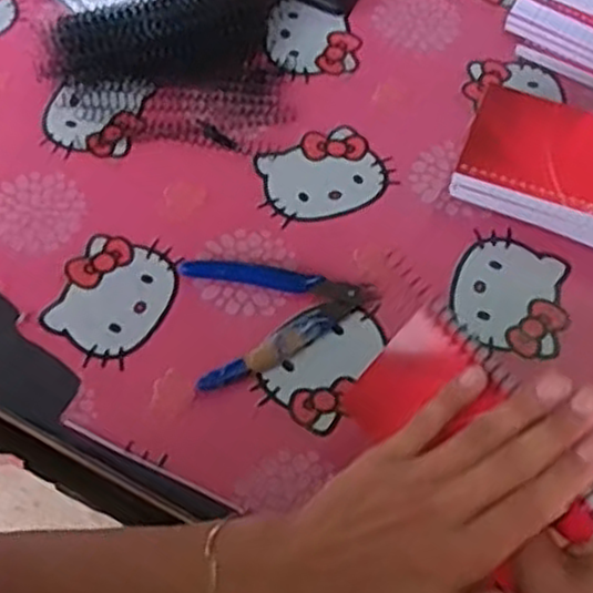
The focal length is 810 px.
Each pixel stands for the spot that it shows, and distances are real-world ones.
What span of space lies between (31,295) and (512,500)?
1.078ft

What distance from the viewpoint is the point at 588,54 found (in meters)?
0.591

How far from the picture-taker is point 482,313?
510 millimetres

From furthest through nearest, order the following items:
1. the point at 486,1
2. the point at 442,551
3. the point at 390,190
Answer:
the point at 486,1 > the point at 390,190 > the point at 442,551

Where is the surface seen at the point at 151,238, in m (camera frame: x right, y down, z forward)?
(-0.095, -0.038, 0.544)

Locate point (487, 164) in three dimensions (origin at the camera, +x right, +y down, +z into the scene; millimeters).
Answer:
(123, -85, 517)

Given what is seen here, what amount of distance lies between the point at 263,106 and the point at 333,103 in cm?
5.1

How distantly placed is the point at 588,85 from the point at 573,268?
6.40 inches

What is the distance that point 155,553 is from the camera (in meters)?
0.375

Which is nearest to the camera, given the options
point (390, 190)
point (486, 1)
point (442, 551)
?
point (442, 551)

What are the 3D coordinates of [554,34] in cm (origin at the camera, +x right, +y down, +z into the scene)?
(19.2, -19.4, 59.5)

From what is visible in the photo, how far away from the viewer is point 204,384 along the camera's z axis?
482 mm

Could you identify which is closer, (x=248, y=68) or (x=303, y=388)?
(x=303, y=388)

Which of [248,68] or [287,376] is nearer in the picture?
[287,376]

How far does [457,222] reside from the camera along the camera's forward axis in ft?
1.790

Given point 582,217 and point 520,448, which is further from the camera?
point 582,217

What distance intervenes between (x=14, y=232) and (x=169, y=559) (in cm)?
27.2

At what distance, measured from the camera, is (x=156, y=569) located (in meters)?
0.371

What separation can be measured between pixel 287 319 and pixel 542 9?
12.04 inches

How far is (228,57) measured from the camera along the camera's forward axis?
60.6 cm

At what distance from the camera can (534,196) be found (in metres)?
0.509

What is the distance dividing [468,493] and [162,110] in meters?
0.367

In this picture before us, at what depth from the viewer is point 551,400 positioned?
1.152 ft
